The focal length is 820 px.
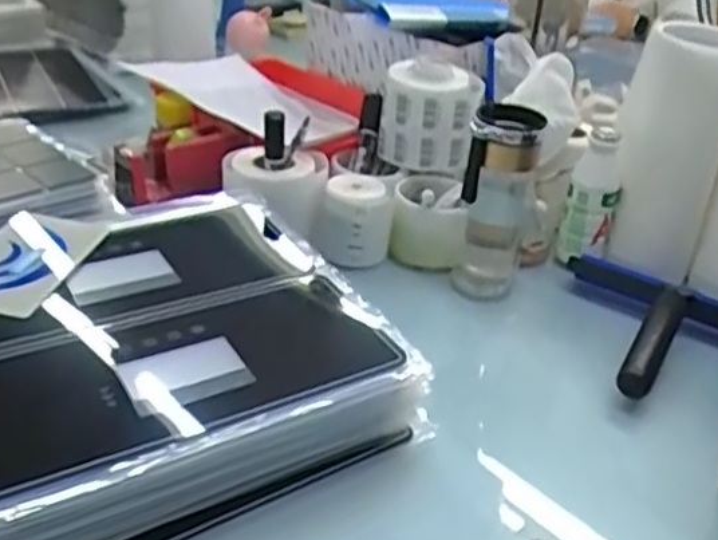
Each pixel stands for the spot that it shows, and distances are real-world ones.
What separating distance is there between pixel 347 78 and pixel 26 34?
0.64m

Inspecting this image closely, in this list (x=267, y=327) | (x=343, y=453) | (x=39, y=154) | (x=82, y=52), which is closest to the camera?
(x=343, y=453)

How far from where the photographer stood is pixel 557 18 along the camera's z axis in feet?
3.12

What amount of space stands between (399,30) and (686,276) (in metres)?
0.42

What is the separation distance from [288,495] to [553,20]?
650mm

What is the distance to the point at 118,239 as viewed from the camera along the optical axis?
687 mm

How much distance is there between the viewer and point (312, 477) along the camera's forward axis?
0.58m

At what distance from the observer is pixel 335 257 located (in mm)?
817

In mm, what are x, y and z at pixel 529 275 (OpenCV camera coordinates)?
(187, 6, 885)

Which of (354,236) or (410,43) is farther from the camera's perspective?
(410,43)

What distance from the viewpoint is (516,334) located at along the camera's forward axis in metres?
0.92

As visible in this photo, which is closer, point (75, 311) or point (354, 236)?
point (75, 311)

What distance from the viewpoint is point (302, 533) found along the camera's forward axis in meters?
0.57

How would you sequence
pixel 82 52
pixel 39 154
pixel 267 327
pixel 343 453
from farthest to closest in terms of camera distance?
pixel 82 52 > pixel 39 154 > pixel 267 327 > pixel 343 453

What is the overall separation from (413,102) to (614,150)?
0.21 meters

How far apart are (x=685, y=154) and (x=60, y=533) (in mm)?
642

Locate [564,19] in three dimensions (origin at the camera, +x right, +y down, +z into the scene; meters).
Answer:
(0.243, -0.297, 0.945)

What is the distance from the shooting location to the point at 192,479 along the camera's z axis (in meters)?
0.51

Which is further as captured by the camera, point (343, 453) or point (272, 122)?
point (272, 122)

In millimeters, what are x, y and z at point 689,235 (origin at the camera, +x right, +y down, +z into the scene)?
(340, -36, 823)

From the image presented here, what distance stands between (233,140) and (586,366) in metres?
0.47

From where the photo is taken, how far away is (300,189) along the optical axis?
31.71 inches

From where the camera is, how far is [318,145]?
87.1cm
